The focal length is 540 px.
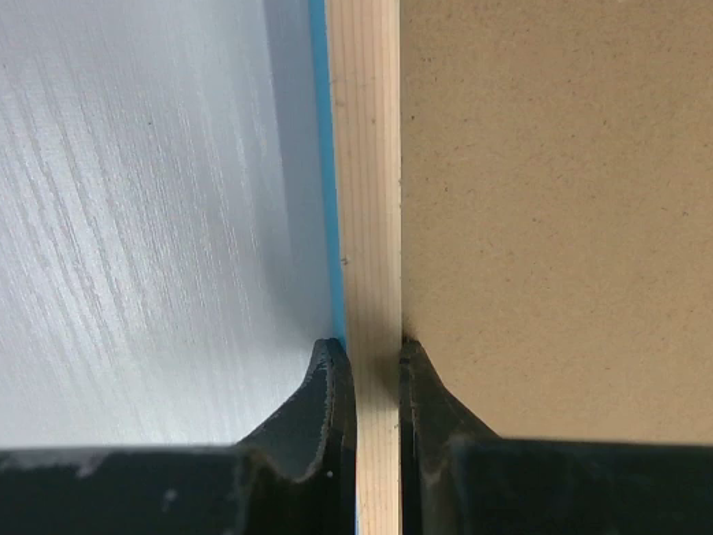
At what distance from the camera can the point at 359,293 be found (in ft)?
0.424

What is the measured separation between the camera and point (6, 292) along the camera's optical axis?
0.425ft

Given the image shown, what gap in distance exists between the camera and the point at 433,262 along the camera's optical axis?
0.138 meters

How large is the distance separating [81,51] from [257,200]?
0.045 metres

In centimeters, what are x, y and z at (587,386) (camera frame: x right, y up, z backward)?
(7.6, -3.9, -17.1)

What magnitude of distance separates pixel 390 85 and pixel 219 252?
57mm

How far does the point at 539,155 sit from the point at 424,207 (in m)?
0.032

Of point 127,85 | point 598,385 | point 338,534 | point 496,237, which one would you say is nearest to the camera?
point 338,534

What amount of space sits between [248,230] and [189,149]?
0.023 m

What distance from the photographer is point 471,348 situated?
15.4 centimetres

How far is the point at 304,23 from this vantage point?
0.115m

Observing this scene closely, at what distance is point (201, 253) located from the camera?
0.133 metres

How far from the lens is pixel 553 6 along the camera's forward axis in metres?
0.116

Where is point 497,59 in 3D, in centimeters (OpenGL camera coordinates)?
(3.1, 4.6, -11.9)

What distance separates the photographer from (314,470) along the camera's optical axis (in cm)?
6.2

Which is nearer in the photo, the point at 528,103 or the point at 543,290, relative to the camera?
the point at 528,103

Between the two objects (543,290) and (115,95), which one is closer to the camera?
(115,95)

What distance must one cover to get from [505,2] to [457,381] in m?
0.101

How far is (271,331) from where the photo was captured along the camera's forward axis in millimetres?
147

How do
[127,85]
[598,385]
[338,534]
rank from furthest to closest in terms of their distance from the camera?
[598,385] > [127,85] > [338,534]

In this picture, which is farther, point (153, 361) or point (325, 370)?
point (153, 361)

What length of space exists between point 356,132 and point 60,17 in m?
0.061

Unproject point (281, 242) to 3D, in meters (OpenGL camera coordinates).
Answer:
(-0.019, 0.006, -0.136)
